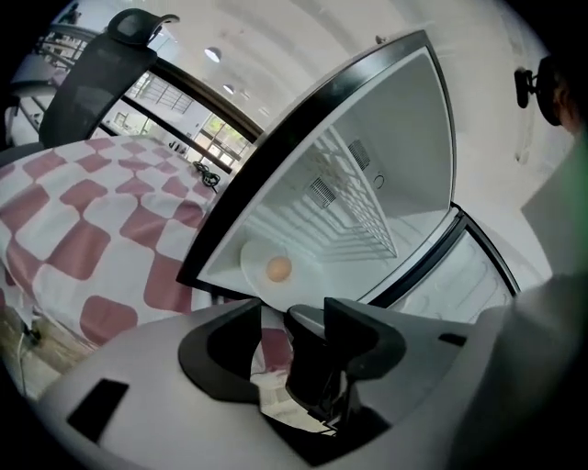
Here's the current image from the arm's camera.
(1) How far back from the lens is the plate seen at x=253, y=265 (inches)? A rough figure will do. Say it as you would aloud.
Solution: Nine inches
(2) How far away from the viewer does point x=338, y=287 sit (inches)? A rough figure will do. Say it as you would aloud.
Solution: Sixteen inches
(3) Give the depth of point x=309, y=256 relative to the camera. Answer in inches. A rough figure will do. Say it as you would aloud.
Solution: Nineteen inches
(4) How far back from the lens is point x=316, y=138 (inches)? A rough figure will do. Say it as you would aloud.
Solution: Four inches
(5) Camera distance of point x=412, y=206 (inches)? A rough figure will do. Say it as you would aloud.
Solution: Thirteen inches
